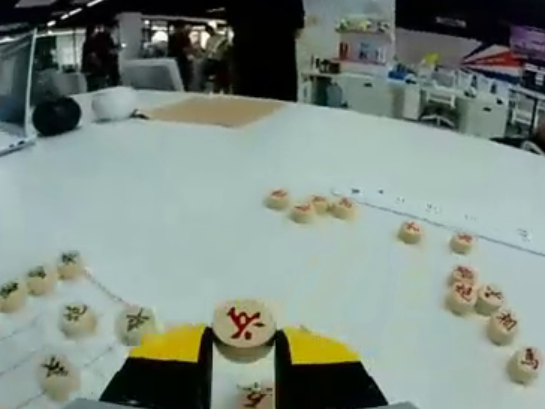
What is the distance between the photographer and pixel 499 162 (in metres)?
0.550

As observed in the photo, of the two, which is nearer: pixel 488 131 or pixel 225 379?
pixel 225 379

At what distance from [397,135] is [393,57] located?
336.3 centimetres

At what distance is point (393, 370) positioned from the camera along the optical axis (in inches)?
6.52

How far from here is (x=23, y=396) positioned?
116 mm

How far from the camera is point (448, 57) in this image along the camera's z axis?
4.104 m

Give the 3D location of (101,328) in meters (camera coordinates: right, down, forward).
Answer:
(-0.113, 0.087, 0.179)

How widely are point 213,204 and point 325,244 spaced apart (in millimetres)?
136

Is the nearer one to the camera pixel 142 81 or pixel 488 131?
pixel 142 81

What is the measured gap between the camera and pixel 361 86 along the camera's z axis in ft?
9.556

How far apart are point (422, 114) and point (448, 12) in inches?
73.47

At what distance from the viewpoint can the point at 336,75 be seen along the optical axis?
2970 millimetres

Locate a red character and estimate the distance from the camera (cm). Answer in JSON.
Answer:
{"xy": [244, 324], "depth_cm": 11.6}

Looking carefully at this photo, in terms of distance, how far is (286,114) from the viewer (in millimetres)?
829

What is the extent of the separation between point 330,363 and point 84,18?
246.34 inches

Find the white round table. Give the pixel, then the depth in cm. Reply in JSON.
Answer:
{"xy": [207, 194], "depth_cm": 37.6}

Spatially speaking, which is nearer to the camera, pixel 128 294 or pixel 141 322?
pixel 141 322

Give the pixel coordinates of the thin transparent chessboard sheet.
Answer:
(12, 366)

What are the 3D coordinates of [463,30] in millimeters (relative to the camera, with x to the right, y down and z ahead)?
(3161, -2674, 3834)

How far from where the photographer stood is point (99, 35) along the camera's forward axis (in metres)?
4.027
